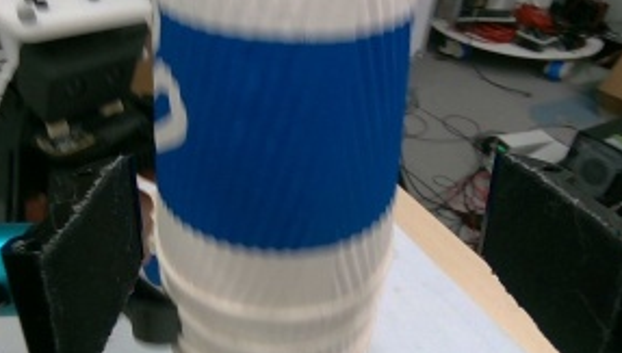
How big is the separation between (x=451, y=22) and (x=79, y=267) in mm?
3221

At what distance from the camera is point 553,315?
8.9 centimetres

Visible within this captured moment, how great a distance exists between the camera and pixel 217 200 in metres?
0.117

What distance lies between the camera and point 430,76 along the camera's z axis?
2723mm

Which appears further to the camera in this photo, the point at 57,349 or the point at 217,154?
the point at 217,154

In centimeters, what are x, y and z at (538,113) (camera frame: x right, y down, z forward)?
(111.3, -30.5, 242.3)

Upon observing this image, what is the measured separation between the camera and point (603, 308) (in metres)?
0.077

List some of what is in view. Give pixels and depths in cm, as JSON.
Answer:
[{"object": "top cup", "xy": [282, 144], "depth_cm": 10.7}]

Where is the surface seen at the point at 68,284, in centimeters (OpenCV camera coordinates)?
(-3.8, 1.7, 7.0)

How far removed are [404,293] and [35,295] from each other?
0.478m

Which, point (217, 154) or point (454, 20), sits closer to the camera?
point (217, 154)

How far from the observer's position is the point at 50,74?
17.2cm

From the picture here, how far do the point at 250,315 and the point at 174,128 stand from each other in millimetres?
56

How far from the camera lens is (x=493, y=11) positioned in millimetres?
2961

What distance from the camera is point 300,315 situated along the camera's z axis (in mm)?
131

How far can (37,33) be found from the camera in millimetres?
161

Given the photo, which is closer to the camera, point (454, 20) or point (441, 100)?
point (441, 100)
